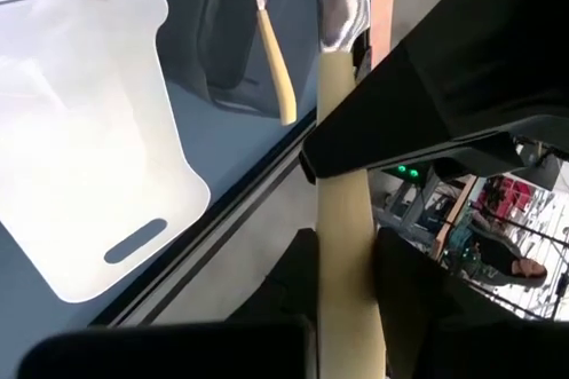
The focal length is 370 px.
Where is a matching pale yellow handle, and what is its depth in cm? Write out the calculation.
Pixel: (279, 73)
Opposite edges: (265, 10), (291, 122)
Apparent size = sqrt((291 - 265)**2 + (122 - 10)**2) = 115 px
Physical size ~ 10.8 cm
Depth = focal length * physical size / apparent size = 370 * 10.8 / 115 = 34.7 cm
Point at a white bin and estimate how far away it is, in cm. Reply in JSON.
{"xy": [61, 140], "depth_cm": 29.1}
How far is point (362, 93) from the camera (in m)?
0.10
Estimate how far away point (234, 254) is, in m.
2.07
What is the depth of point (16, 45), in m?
0.24
